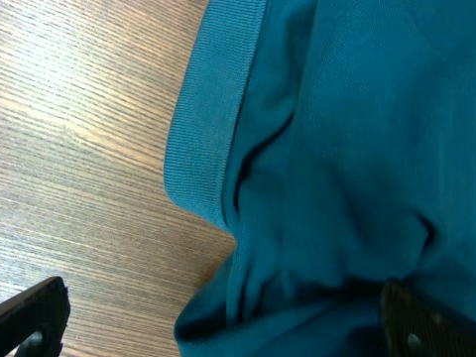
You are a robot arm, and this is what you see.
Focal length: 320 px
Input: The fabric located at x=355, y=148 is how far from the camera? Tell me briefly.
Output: Roughly 14.9 centimetres from the viewpoint.
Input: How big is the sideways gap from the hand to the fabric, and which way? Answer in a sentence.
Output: It comes to 6.0 centimetres right.
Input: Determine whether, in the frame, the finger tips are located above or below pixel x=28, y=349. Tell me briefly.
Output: In the frame, the finger tips are above pixel x=28, y=349.
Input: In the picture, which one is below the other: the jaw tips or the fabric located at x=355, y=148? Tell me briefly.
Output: In the picture, the jaw tips are below the fabric located at x=355, y=148.
